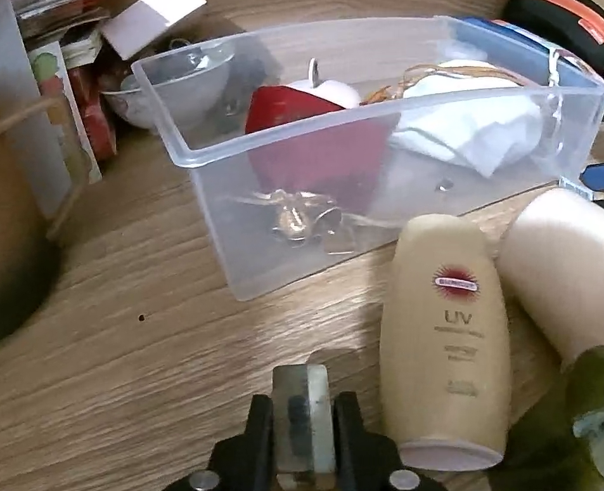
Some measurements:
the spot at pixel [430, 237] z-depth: 15.0 centimetres
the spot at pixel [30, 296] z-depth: 15.4 centimetres
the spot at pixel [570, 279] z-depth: 10.9 centimetres
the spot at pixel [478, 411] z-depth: 9.4 centimetres
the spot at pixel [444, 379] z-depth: 10.2 centimetres
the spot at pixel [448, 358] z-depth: 10.7 centimetres
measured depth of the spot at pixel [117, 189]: 23.2 centimetres
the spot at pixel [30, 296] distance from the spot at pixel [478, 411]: 19.2 centimetres
